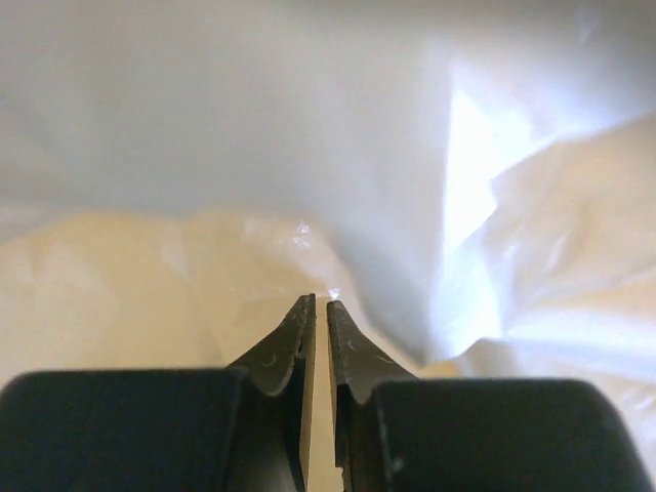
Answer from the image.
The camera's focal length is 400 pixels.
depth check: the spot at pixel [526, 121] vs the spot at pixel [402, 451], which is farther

the spot at pixel [526, 121]

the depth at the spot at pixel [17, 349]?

17.9 centimeters

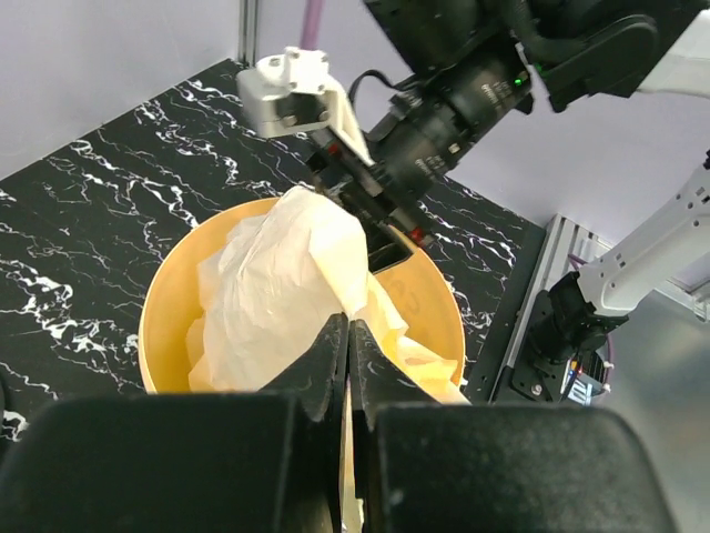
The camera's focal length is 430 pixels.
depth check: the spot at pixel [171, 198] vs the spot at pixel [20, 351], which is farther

the spot at pixel [171, 198]

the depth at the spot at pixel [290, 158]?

76.7 centimeters

